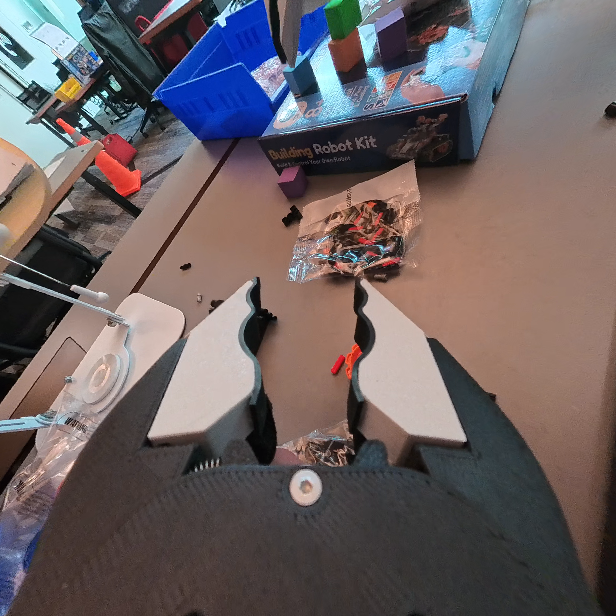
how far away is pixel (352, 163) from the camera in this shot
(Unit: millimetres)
289 mm.

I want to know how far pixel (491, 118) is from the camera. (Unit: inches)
9.9 in.

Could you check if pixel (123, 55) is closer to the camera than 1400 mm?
No.

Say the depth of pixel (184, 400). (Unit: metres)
0.070 m.

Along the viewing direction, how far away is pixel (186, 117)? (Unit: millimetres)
498 mm.

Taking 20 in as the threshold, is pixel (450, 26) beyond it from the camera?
No.

